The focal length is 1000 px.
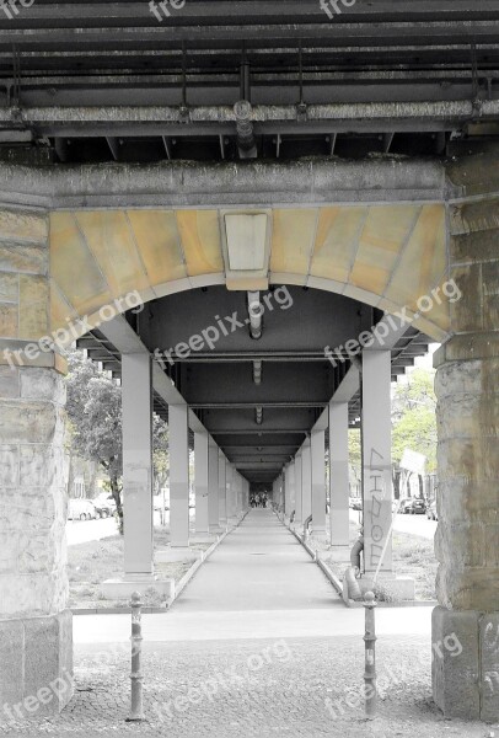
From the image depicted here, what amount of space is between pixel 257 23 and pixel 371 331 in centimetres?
1000

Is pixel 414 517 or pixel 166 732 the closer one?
pixel 166 732

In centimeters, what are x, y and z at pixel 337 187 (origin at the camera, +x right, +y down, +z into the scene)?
(85, -175, 959)

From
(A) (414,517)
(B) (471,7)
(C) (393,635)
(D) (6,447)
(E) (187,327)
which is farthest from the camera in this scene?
(A) (414,517)

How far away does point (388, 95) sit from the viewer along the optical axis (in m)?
8.88

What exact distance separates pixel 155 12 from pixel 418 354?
16.4 m

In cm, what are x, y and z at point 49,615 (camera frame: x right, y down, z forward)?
(-185, 228, 923)

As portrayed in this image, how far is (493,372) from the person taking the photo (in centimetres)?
927

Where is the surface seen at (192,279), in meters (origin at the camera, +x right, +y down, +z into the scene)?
(-0.57, -0.89, 9.97)

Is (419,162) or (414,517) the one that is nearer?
(419,162)

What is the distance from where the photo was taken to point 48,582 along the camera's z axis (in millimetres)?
9258

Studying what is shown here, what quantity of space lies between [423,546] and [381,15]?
26.8m

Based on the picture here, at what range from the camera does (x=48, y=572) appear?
365 inches

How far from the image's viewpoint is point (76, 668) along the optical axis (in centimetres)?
1157

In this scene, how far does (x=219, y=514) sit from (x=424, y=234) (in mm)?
37582

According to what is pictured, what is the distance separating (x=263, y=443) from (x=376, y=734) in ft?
126

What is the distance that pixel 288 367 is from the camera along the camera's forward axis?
84.4 feet

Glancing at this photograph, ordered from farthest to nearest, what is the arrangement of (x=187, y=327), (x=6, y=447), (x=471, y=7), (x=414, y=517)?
(x=414, y=517) → (x=187, y=327) → (x=6, y=447) → (x=471, y=7)

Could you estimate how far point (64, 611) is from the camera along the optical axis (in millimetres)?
9609

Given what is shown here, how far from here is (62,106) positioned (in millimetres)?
8664

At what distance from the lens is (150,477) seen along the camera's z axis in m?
19.1

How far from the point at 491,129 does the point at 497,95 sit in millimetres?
448

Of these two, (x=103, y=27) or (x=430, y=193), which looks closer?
(x=103, y=27)
